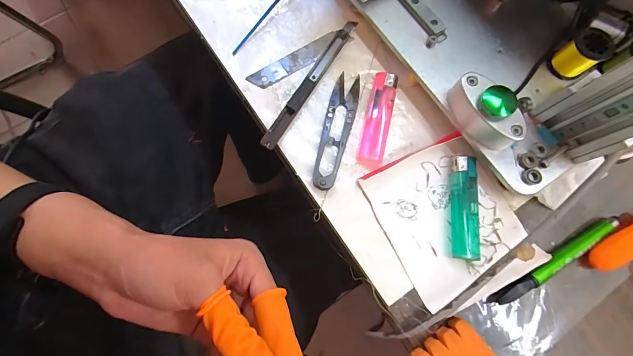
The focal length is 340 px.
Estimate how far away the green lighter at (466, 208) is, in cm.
25.9
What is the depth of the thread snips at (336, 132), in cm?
27.9
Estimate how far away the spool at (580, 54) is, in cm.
26.1
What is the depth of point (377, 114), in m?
0.276
